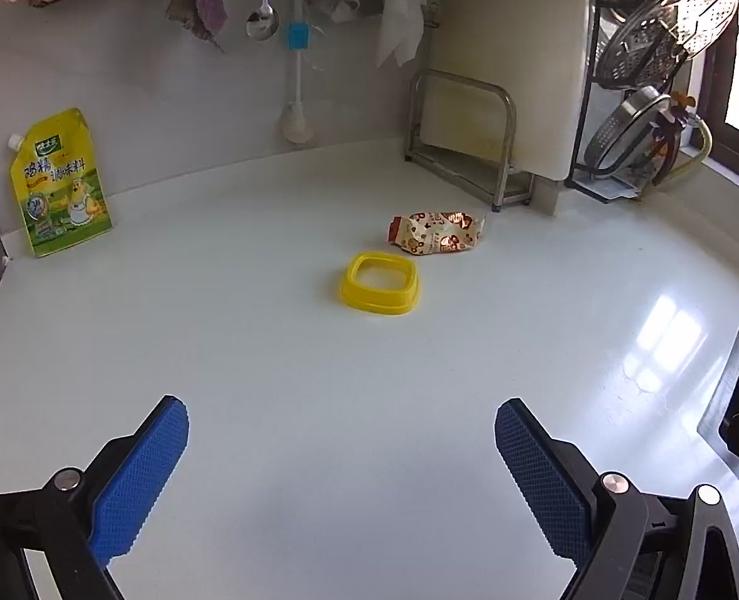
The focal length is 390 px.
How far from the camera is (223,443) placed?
0.223 metres

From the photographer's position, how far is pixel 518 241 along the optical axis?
17.43 inches

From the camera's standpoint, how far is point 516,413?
10.2 centimetres

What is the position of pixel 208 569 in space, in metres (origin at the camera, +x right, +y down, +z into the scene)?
(-0.084, 0.149, 0.158)

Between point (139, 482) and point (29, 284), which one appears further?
point (29, 284)

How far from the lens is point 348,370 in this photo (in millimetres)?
280

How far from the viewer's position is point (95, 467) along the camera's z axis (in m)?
0.065

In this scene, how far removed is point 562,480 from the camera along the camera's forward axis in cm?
7.3

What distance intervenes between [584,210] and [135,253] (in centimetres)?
64.5

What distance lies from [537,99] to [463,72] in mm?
140

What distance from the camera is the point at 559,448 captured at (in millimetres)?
84

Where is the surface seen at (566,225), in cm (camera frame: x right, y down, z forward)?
(28.5, -10.4, 49.3)

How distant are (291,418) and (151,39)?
467 millimetres

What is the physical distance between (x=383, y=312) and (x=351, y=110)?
377 mm

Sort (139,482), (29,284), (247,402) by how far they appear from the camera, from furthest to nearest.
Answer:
(29,284)
(247,402)
(139,482)

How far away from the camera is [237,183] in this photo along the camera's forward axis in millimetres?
513

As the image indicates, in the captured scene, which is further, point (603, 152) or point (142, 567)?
point (603, 152)

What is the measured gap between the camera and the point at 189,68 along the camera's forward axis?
1.278 feet

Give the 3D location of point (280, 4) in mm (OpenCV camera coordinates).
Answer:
(-110, -390, 386)

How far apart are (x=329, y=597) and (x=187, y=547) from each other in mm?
83

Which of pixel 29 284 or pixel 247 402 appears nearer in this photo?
pixel 247 402

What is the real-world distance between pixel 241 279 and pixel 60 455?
233mm

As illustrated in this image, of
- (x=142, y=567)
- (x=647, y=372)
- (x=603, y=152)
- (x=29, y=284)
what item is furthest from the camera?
(x=603, y=152)
